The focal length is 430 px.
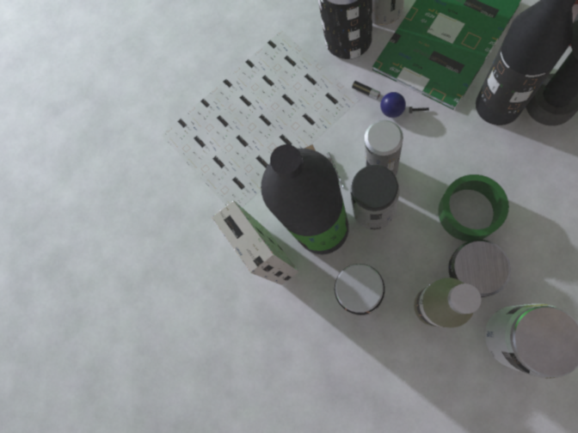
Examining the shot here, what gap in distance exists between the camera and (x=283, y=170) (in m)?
0.402

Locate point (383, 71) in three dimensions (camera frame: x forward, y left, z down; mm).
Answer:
(735, -165, -254)

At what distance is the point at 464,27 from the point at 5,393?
38.93 inches

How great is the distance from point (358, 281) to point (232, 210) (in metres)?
0.189

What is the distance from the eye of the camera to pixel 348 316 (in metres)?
0.659

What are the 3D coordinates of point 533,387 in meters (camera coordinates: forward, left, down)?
(0.586, -0.351, 0.245)

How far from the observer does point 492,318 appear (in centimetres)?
60.0

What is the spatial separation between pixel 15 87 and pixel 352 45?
2.178 ft

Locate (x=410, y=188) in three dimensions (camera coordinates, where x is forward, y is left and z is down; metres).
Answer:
(0.688, -0.201, -0.046)

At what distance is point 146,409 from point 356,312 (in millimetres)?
373

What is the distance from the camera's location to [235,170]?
2.475 feet

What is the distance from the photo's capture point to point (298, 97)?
766mm

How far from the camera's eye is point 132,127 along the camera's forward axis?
32.03 inches

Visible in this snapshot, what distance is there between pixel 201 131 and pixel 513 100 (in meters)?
0.521

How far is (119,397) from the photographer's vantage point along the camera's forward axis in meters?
0.698

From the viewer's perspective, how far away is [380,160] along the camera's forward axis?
0.594 metres

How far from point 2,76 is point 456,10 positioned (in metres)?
0.884

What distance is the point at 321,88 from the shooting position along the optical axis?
0.761 m
